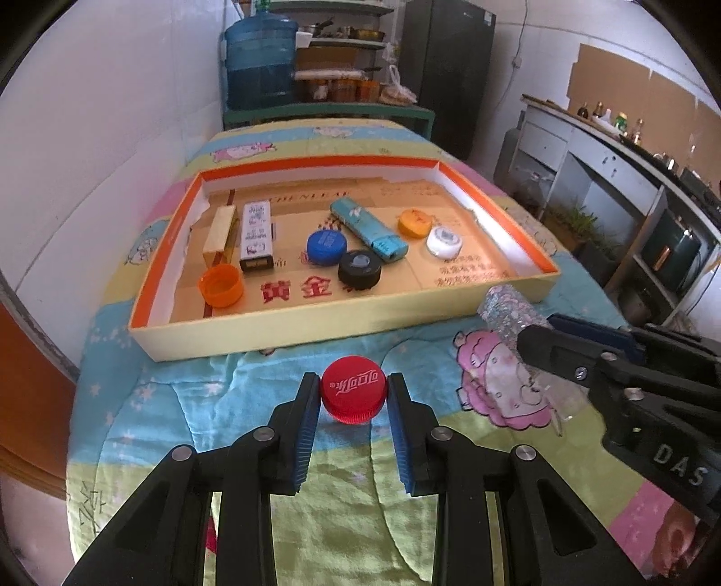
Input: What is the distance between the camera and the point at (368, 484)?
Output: Around 4.4 in
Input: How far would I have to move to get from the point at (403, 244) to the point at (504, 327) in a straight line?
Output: Around 4.2 in
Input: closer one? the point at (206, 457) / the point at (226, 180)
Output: The point at (206, 457)
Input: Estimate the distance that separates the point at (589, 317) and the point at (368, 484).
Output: Around 9.7 in
